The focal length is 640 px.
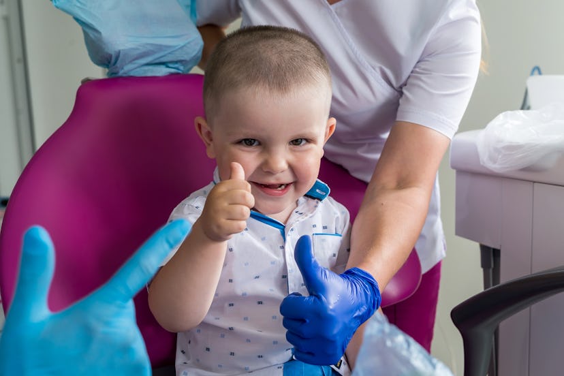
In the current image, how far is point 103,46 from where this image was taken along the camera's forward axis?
1047mm

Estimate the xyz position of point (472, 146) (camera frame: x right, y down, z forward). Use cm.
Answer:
(38, -8, 127)

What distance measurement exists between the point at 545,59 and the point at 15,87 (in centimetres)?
157

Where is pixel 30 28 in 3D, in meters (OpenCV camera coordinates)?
(-0.74, -0.47, 1.86)

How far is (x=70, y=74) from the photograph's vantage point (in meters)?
1.93

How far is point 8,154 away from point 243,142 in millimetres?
1369

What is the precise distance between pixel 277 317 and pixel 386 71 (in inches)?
19.4

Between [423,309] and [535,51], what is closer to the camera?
[423,309]

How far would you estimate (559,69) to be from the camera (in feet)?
5.94

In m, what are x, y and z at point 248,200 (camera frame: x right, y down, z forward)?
(-0.04, 0.01, 0.73)

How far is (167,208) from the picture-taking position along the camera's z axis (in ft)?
3.42

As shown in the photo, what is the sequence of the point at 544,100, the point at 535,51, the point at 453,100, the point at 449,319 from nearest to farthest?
the point at 453,100
the point at 544,100
the point at 535,51
the point at 449,319

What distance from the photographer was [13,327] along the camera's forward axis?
49 cm

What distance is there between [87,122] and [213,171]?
8.8 inches

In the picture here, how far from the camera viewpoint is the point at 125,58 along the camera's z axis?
1.07 metres

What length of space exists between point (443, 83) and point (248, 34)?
0.38 meters

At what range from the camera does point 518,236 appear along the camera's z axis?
1.20m

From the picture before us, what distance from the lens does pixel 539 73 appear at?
1.73 metres

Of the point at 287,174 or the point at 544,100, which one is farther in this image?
the point at 544,100

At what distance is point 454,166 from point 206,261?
738 millimetres

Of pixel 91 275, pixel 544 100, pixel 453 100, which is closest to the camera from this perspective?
pixel 91 275

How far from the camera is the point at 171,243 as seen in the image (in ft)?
1.64
